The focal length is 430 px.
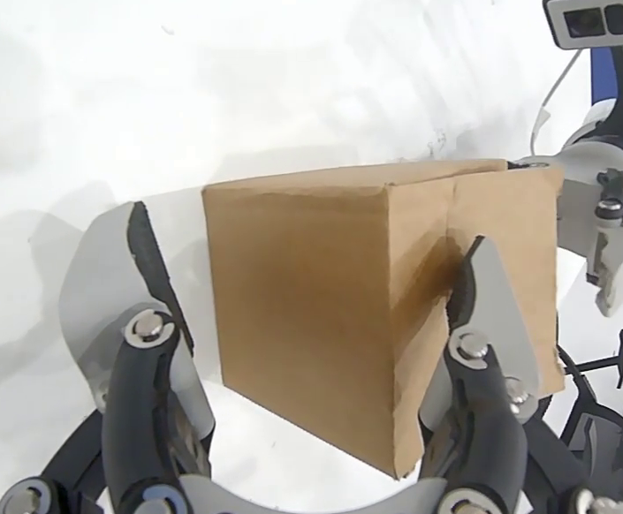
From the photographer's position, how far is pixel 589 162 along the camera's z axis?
0.22 m

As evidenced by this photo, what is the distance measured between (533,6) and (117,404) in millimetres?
450

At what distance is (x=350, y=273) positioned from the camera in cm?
11.0

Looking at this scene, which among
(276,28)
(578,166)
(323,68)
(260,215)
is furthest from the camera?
(578,166)

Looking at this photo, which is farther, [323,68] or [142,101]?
[323,68]

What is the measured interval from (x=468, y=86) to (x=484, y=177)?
0.634 ft

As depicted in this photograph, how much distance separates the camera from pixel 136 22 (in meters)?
0.13

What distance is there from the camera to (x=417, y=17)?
23.8 cm

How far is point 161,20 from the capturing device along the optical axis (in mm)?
134

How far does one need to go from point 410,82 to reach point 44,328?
218 mm

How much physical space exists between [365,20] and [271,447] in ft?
0.69

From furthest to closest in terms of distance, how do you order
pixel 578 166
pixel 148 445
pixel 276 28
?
pixel 578 166 > pixel 276 28 > pixel 148 445

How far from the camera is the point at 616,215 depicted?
0.566ft

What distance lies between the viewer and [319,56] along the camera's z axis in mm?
187

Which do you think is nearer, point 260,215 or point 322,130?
point 260,215

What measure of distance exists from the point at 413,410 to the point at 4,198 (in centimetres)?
12.5

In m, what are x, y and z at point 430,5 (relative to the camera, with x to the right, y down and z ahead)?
(0.072, -0.152, 0.247)

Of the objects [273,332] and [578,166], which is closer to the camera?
[273,332]

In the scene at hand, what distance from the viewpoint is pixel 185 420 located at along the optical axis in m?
0.08

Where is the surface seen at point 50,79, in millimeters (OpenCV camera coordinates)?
(-73, -50, 113)

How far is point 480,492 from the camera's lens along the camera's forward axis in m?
0.07

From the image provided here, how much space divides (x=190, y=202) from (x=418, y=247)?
0.08 meters

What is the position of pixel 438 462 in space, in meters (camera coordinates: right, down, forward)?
(0.024, 0.039, 0.080)
